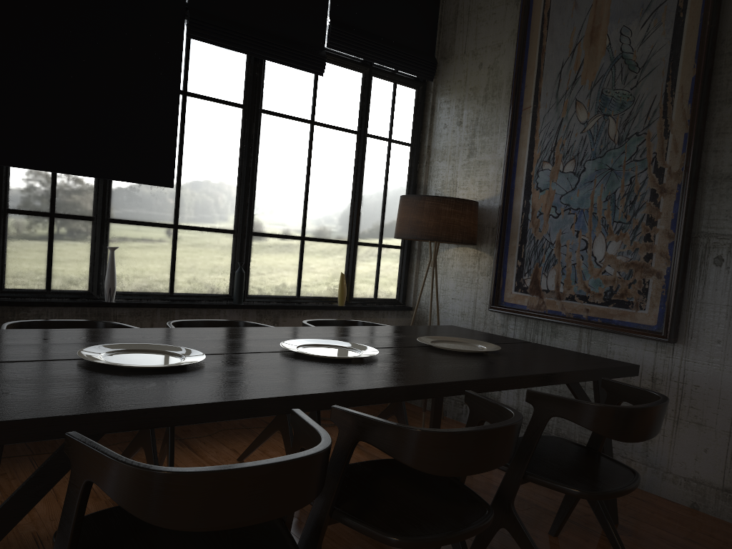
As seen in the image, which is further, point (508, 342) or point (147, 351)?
point (508, 342)

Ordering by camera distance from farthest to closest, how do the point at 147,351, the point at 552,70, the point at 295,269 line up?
the point at 295,269 > the point at 552,70 > the point at 147,351

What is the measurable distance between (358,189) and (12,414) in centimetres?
450

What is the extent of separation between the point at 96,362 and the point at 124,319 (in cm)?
225

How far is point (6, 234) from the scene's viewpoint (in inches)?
169

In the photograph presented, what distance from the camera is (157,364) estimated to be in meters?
2.67

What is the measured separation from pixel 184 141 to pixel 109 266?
1148 millimetres

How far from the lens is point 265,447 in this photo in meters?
4.78

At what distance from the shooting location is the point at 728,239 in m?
4.18

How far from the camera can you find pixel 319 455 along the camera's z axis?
1796 millimetres

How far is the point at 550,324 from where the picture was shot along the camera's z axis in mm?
5253

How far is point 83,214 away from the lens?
15.0ft

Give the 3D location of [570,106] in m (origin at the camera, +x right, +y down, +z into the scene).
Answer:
(1.64, -1.51, 5.09)

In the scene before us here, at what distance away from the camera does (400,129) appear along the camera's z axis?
6299mm

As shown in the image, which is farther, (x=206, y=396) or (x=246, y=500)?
(x=206, y=396)

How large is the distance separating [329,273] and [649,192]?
2820mm

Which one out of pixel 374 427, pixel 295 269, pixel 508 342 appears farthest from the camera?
pixel 295 269

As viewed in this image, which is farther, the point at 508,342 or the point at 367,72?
the point at 367,72

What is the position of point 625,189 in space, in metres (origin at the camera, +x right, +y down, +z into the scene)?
(1.92, -0.79, 4.70)

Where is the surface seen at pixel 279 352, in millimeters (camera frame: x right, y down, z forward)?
(-441, 294, 3219)

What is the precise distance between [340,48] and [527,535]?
4.39m

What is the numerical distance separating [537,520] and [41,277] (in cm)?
370

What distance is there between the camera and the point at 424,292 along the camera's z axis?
6.44 metres
